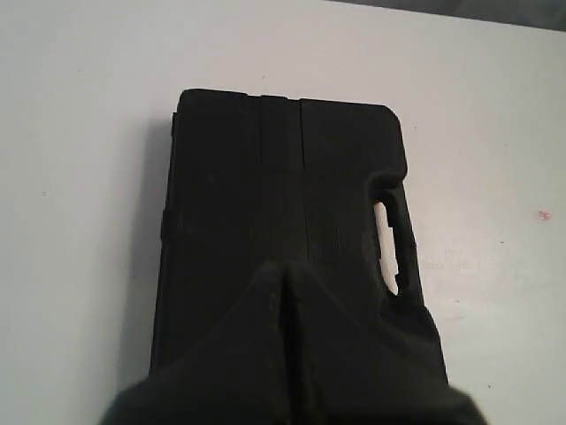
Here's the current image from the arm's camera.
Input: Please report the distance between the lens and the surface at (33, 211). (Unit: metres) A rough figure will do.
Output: 0.38 m
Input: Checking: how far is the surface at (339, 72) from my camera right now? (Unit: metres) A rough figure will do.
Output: 0.51 m
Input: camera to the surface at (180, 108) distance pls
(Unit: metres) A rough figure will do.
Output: 0.38 m
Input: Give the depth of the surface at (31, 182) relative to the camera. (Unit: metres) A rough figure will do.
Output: 0.39 m
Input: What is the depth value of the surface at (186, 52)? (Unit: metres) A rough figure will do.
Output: 0.48 m
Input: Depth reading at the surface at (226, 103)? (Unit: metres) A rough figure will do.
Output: 0.39 m
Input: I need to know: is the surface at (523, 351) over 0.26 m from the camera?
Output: Yes
